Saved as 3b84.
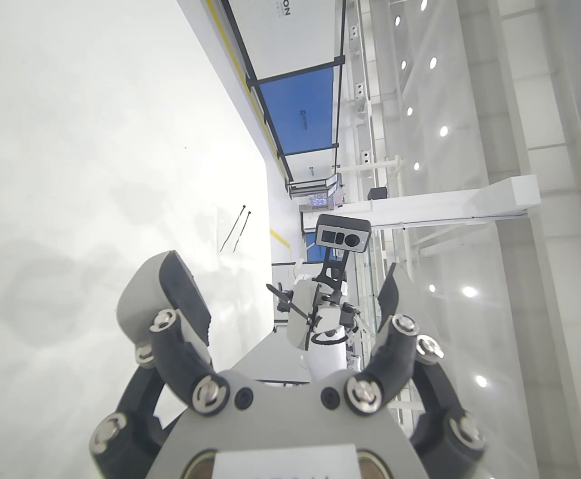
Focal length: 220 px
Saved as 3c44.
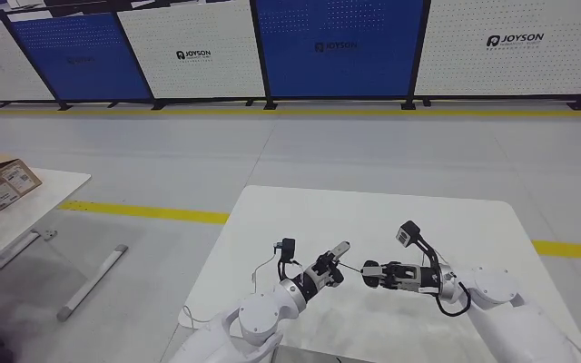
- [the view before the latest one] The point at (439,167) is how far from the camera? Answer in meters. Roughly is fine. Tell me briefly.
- 3.4 m from the camera.
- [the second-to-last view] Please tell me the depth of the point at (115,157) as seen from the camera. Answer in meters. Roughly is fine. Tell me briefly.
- Approximately 0.2 m.
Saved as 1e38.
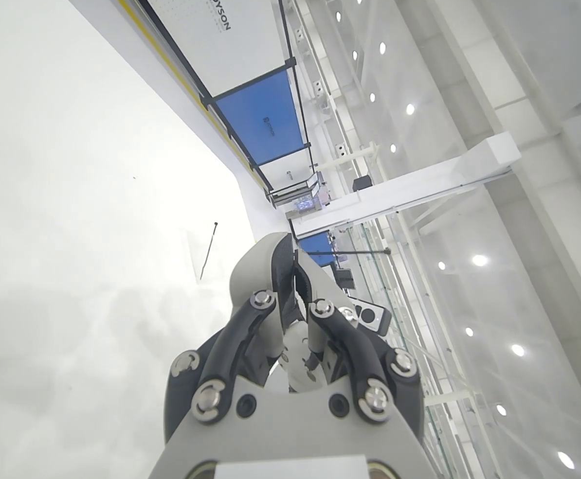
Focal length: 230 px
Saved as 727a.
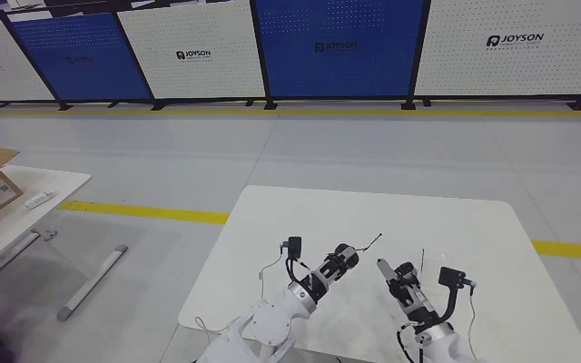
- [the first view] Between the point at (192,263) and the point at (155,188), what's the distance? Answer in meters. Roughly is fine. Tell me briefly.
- Best guess: 0.1 m.
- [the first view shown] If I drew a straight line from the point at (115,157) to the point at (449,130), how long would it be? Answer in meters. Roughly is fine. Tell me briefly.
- That's roughly 4.4 m.
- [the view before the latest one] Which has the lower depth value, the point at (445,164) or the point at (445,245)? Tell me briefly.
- The point at (445,164) sits closer.
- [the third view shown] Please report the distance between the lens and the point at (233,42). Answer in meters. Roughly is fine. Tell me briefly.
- The camera is 1.8 m from the point at (233,42).
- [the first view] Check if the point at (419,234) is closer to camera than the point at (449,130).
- nope
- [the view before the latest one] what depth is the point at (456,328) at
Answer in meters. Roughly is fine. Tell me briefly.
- Roughly 3.9 m from the viewpoint.
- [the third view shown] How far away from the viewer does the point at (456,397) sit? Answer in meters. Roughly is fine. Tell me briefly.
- Approximately 3.8 m.
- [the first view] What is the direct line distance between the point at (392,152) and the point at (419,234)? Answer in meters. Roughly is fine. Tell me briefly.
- Approximately 1.9 m.
